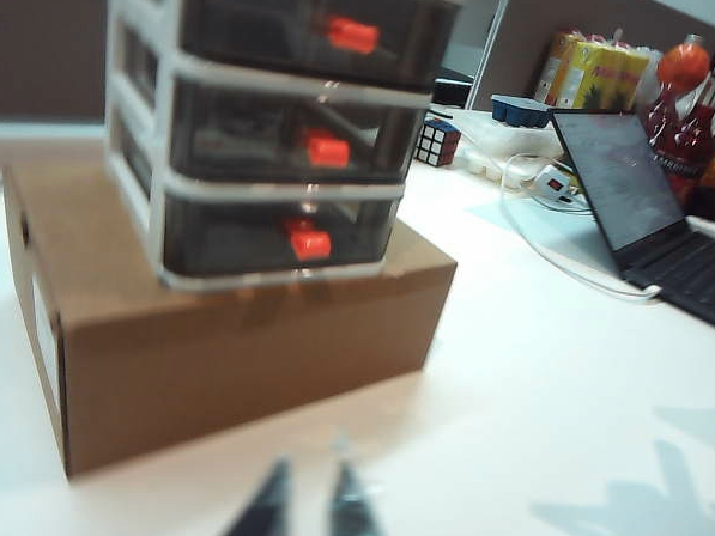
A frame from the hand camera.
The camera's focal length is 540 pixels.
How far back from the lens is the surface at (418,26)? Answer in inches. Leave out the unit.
10.5

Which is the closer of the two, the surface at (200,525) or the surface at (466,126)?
surface at (200,525)

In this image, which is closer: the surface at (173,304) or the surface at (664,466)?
surface at (173,304)

